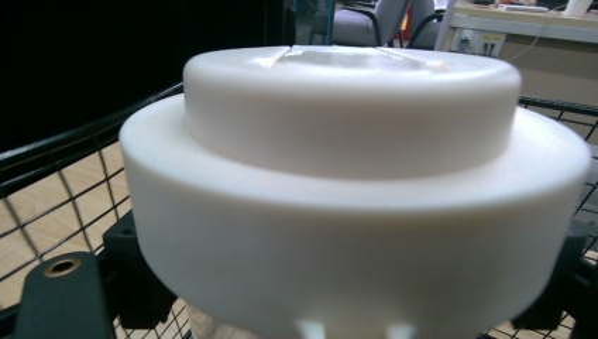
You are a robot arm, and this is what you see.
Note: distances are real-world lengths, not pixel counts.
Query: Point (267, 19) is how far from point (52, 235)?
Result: 102.7 cm
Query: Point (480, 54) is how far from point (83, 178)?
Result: 131.1 cm
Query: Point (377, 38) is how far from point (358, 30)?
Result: 19.3 cm
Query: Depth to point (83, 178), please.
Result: 35.6 cm
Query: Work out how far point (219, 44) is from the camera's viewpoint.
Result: 122.8 cm
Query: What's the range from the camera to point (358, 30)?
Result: 291.9 cm
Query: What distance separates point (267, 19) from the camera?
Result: 111.0 cm
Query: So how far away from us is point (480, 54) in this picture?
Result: 115.4 cm
